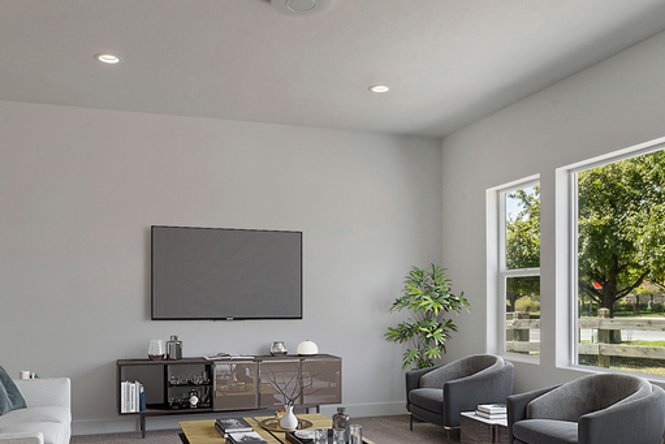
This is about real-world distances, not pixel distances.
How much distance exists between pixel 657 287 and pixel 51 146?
5.03 metres

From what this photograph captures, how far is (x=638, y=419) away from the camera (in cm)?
379

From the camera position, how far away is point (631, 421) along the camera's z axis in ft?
12.4

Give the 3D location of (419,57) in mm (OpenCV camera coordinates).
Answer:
(614, -1136, 4872)

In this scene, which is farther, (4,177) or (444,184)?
(444,184)

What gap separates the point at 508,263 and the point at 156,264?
10.7 feet

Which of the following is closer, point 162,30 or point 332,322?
point 162,30

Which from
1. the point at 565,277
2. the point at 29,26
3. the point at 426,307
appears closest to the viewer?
the point at 29,26

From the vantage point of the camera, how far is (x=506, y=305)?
6111 millimetres

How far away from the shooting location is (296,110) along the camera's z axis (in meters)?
6.12

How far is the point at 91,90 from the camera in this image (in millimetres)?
5513

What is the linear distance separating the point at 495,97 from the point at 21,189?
13.6 feet

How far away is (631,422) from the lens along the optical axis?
12.3 feet

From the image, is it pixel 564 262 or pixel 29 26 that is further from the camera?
pixel 564 262

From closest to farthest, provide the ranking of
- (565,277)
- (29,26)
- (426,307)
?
(29,26)
(565,277)
(426,307)

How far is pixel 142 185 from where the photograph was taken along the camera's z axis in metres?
6.10

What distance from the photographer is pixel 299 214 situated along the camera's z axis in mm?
6580

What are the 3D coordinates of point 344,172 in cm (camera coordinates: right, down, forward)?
(11, -48, 679)

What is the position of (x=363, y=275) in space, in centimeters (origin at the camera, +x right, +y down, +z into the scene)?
(32, 56, 675)

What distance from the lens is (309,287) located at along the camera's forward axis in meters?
6.51

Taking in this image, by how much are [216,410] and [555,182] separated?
345 cm

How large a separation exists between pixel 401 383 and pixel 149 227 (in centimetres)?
299

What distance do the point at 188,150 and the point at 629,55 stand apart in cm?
374
